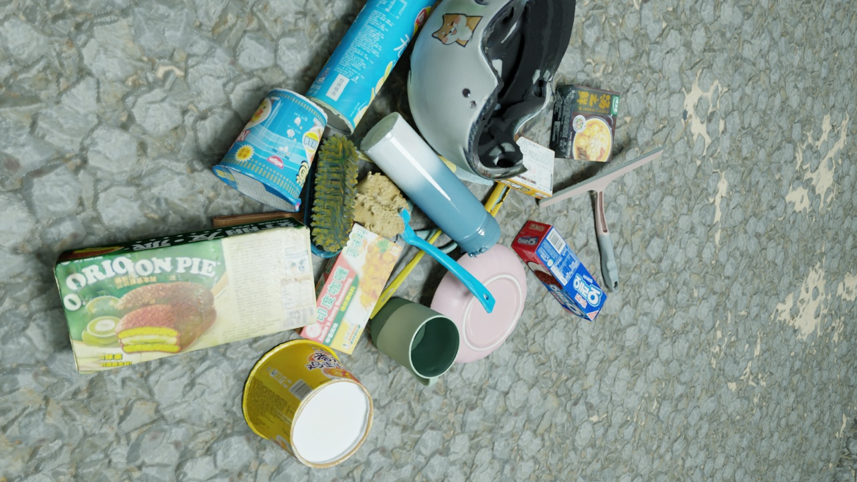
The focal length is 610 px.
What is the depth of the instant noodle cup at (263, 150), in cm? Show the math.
Edge pixels: (302, 95), (251, 198)
Real span parallel to the image plane ≈ 12.5 cm
Span in pixels = √((302 − 251)² + (198 − 95)²) = 115 px
Distance from the camera = focal length × real span ÷ span in pixels = 610 × 12.5 ÷ 115 = 66.3 cm
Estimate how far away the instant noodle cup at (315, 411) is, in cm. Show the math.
Edge pixels: (253, 366), (366, 437)
Real span parallel to the image plane ≈ 16.2 cm
Span in pixels = √((366 − 253)² + (437 − 366)²) = 133 px
Distance from the camera = focal length × real span ÷ span in pixels = 610 × 16.2 ÷ 133 = 74.3 cm
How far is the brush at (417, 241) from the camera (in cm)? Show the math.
Edge pixels: (372, 180), (372, 318)
Real span parallel to the image plane ≈ 17.6 cm
Span in pixels = 318 − 180 = 138 px
Distance from the camera = focal length × real span ÷ span in pixels = 610 × 17.6 ÷ 138 = 77.8 cm
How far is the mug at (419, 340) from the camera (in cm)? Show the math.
Edge pixels: (380, 309), (453, 363)
Real span parallel to the image plane ≈ 12.1 cm
Span in pixels = √((453 − 380)² + (363 − 309)²) = 91 px
Distance from the camera = focal length × real span ÷ span in pixels = 610 × 12.1 ÷ 91 = 81.1 cm
